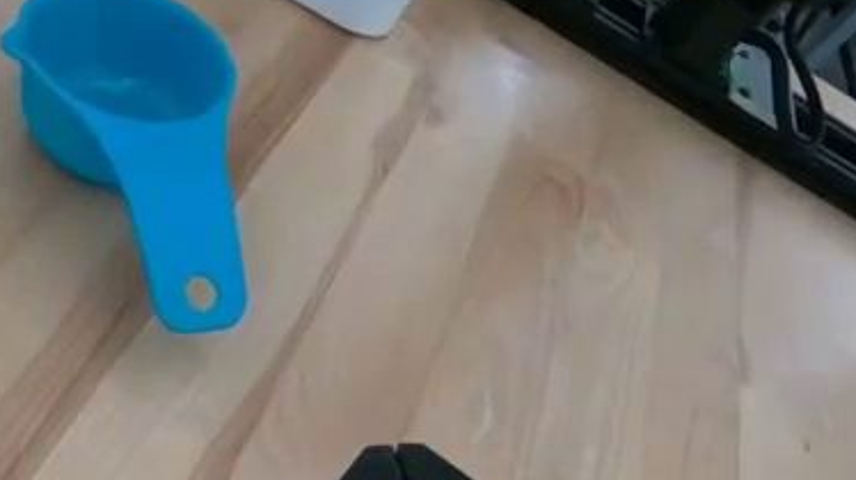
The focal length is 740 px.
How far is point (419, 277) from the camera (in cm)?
29.1
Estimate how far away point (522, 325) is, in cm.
29.8
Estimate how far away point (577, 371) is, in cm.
29.5
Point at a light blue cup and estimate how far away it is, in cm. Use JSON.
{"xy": [129, 76], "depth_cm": 27.4}
